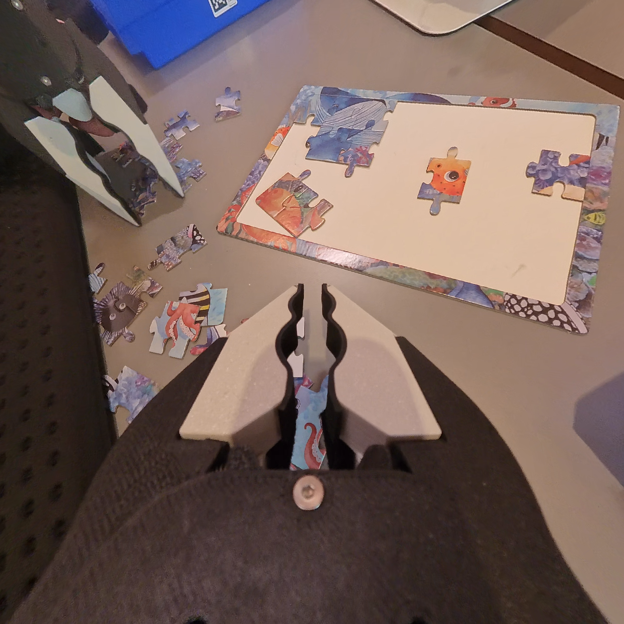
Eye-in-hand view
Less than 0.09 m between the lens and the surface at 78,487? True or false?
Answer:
false
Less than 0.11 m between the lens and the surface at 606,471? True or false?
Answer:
false
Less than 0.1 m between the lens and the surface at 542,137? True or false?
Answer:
false
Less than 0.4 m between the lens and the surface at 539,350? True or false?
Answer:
true
